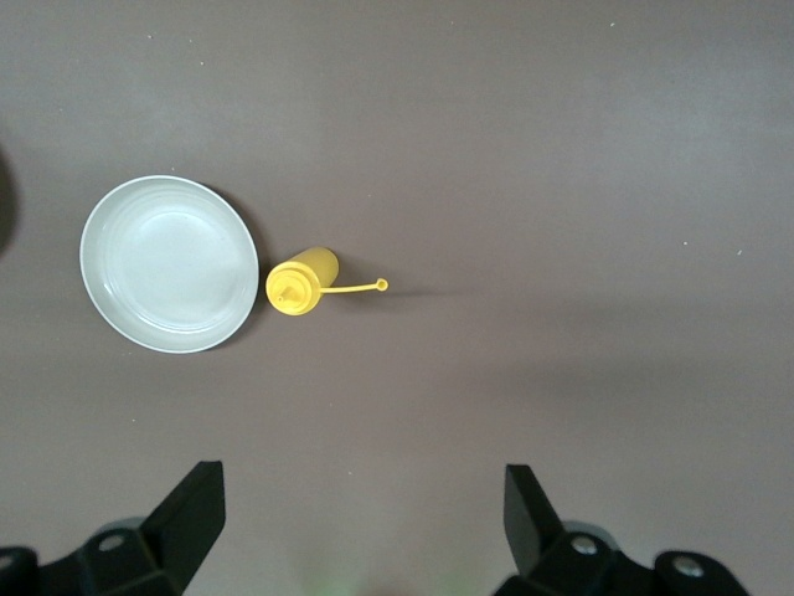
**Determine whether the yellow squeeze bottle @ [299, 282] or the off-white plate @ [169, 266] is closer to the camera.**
It looks like the yellow squeeze bottle is nearer.

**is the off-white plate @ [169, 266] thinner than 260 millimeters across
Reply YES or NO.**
YES

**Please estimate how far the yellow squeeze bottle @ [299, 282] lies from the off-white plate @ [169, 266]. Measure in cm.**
23 centimeters or so.

